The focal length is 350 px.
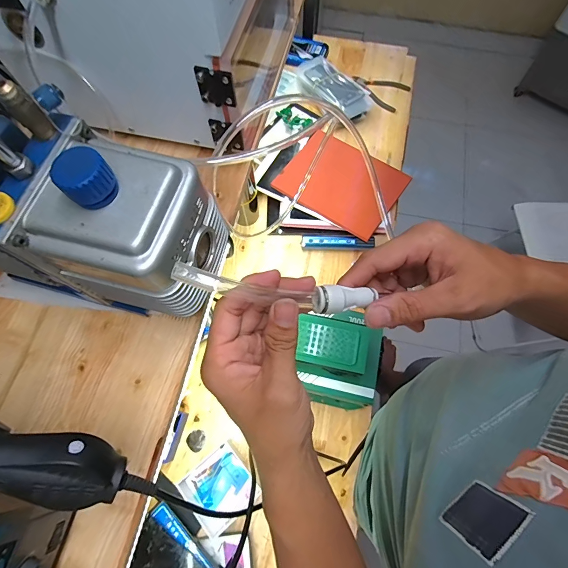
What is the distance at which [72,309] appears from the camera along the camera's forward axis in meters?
0.40

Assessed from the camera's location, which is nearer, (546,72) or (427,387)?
(427,387)

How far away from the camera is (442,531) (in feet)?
0.72

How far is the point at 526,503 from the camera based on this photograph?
7.91 inches

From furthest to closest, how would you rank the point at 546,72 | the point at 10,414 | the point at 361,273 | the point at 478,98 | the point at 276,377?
the point at 478,98 → the point at 546,72 → the point at 10,414 → the point at 361,273 → the point at 276,377

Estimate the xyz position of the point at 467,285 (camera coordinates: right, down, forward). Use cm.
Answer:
(12.1, 0.1, 23.1)

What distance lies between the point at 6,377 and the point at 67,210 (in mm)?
238

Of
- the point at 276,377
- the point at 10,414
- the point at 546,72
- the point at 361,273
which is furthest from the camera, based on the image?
the point at 546,72

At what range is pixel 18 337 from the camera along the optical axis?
0.39m

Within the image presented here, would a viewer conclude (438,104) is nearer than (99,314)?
No

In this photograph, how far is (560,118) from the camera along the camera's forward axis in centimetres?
155.2

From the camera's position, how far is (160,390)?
0.37 metres

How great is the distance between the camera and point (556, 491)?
197 millimetres

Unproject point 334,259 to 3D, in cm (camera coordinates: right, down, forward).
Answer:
(10.6, -5.2, 73.9)

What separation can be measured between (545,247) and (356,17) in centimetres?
142.2

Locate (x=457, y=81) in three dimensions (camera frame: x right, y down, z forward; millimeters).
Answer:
(834, -973, 1674)

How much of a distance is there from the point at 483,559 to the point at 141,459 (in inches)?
11.65

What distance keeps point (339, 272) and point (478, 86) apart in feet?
4.96

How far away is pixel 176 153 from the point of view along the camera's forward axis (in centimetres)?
47.9

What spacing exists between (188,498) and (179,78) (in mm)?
602

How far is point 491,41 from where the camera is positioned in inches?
62.21

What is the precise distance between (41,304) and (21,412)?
0.383ft

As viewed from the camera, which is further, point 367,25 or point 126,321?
point 367,25
